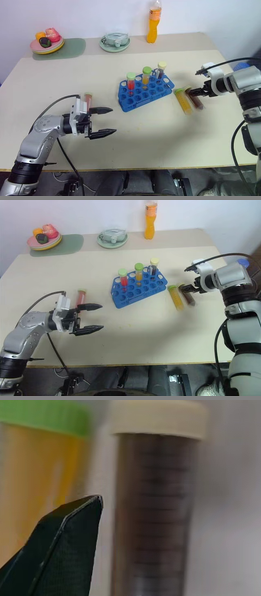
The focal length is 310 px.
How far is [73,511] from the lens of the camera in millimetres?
81

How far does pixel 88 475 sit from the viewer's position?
13.3 cm

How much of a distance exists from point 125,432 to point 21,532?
5.3 cm

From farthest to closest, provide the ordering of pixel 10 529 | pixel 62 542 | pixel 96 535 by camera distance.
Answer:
pixel 10 529 → pixel 96 535 → pixel 62 542

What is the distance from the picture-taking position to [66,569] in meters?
0.073

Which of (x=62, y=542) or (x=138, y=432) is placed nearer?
(x=62, y=542)

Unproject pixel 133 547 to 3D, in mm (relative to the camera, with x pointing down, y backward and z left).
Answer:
(17, -110, -2)

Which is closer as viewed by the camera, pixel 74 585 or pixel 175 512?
pixel 74 585

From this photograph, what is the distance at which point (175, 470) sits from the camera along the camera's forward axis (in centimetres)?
10.4

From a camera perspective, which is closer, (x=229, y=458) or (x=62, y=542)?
(x=62, y=542)

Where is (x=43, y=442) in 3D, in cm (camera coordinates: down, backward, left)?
(-2.0, -11.4, 3.1)

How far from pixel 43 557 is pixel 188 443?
0.062 m

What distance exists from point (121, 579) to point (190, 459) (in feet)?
0.165

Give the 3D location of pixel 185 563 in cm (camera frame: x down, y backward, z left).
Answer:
(2.4, -11.4, -2.1)

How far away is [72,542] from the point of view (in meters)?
0.077

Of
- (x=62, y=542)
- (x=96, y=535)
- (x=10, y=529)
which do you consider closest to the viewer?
(x=62, y=542)

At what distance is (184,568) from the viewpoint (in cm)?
11.4

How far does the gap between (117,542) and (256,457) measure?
0.062 metres

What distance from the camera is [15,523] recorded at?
4.71 inches

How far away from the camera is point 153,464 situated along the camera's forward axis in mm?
104

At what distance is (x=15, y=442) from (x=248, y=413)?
0.291ft

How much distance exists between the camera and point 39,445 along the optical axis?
0.114 meters
